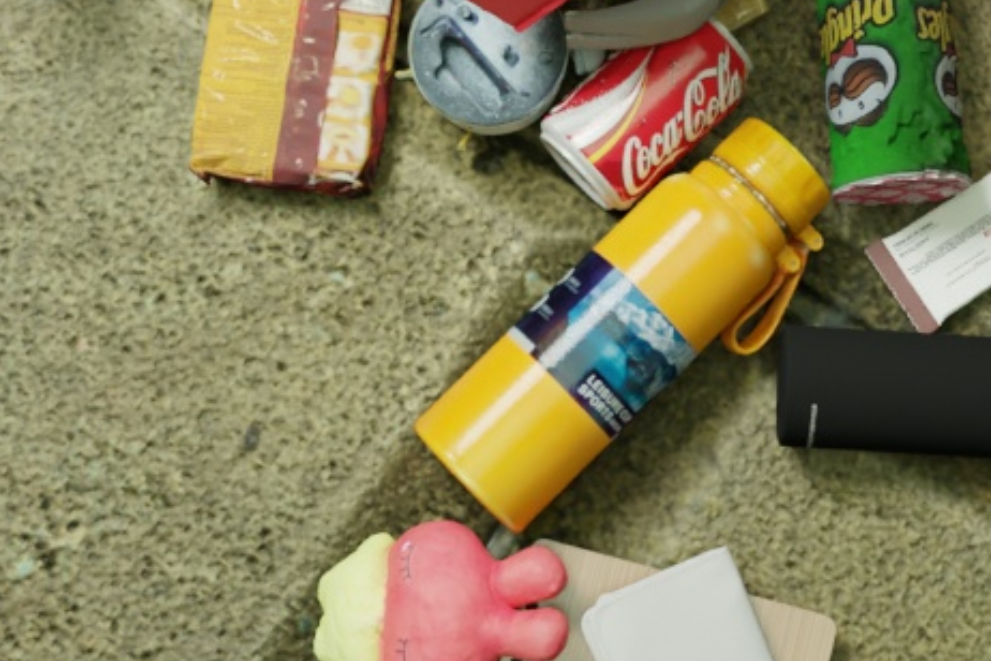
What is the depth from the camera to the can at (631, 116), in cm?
102.0
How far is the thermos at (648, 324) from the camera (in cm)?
99.7
